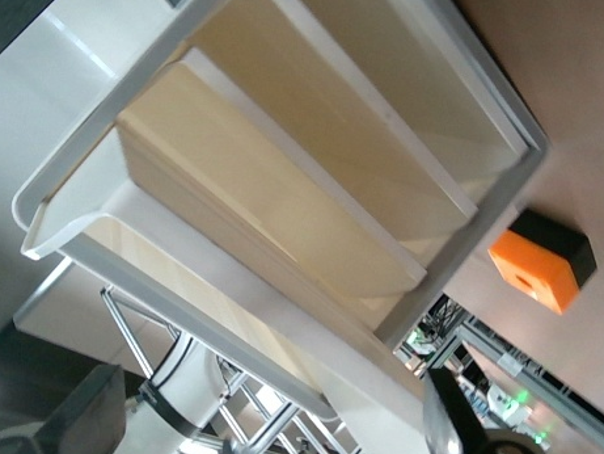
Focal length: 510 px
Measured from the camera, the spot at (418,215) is 43.6 cm away.
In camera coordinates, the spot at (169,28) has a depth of 28.3 cm.
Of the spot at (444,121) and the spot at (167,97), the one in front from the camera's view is the spot at (167,97).
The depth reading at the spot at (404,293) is 42.2 cm.
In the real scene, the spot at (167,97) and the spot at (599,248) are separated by 43.7 cm, point to point.
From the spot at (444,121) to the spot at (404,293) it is 15.5 cm.
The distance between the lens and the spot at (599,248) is 50.2 cm.
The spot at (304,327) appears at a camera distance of 24.1 cm.
